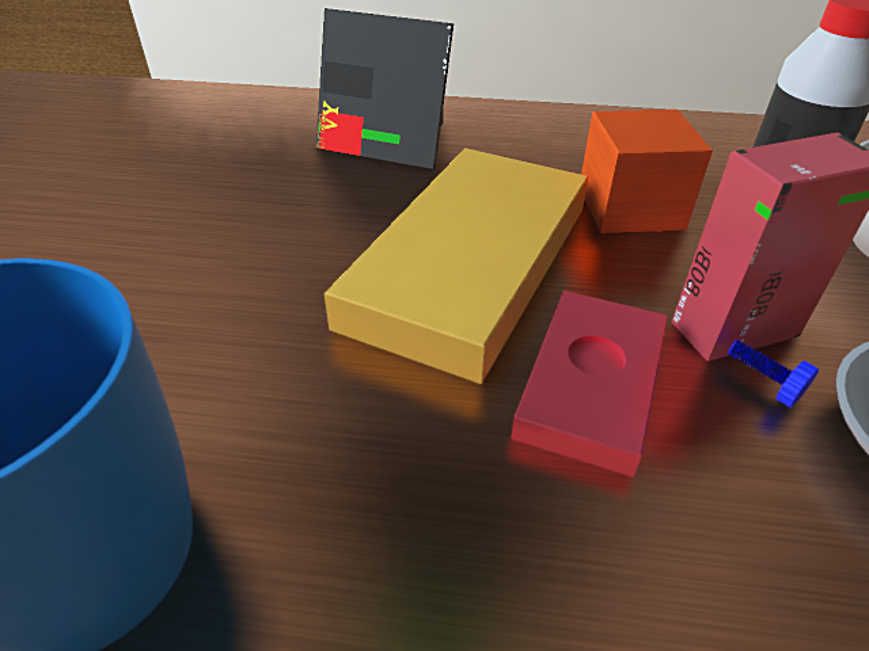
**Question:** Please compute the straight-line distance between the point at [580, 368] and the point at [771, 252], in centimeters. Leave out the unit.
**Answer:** 8.6

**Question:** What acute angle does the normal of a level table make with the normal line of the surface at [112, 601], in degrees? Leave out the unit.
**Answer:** 83

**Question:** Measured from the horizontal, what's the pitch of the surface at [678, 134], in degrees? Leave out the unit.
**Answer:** 0

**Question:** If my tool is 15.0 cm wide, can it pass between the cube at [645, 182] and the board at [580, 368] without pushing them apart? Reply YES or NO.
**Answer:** NO.

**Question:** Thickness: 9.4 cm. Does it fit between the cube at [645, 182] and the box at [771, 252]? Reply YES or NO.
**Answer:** NO.

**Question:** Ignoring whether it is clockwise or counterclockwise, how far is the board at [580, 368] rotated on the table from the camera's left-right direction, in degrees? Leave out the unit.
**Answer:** 68

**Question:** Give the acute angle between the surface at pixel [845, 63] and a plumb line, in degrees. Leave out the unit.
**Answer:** 28

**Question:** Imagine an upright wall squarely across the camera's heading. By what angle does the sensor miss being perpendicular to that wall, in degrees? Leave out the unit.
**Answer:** 47

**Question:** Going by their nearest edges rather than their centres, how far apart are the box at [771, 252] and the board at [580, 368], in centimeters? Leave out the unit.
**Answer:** 1.0

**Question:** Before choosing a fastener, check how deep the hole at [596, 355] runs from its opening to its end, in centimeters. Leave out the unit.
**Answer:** 0.4

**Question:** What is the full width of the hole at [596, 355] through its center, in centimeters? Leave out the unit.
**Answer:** 2.4

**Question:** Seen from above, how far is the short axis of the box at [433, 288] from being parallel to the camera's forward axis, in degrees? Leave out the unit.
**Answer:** 64

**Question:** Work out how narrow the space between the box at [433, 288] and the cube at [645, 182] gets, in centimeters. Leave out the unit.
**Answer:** 0.5

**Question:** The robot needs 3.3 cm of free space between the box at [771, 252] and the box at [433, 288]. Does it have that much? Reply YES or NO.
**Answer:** YES.

